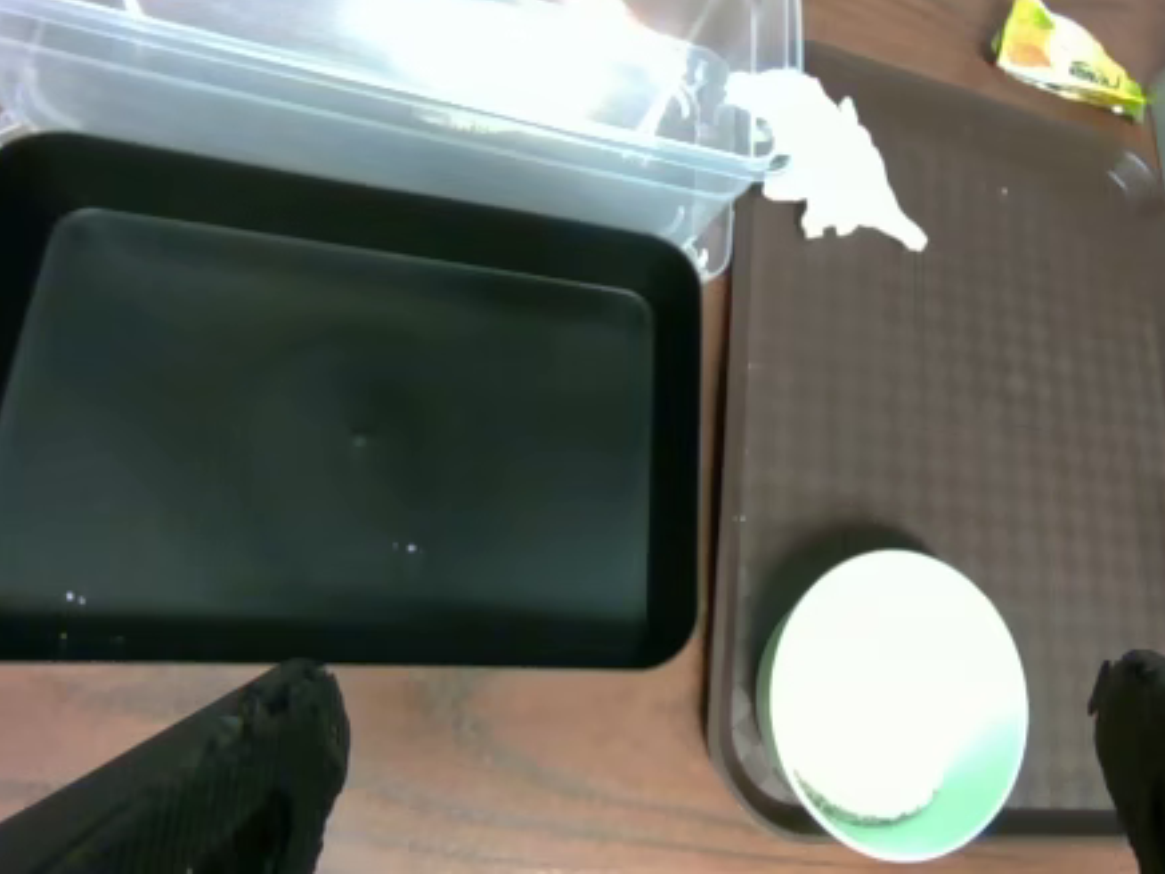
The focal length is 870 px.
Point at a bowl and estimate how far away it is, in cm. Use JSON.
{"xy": [888, 696], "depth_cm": 38.5}
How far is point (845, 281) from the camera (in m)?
0.465
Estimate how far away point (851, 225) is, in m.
0.473
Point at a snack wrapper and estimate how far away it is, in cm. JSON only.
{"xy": [1056, 57], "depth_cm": 57.0}
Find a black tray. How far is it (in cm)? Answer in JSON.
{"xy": [295, 431], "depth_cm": 34.9}
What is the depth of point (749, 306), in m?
0.440
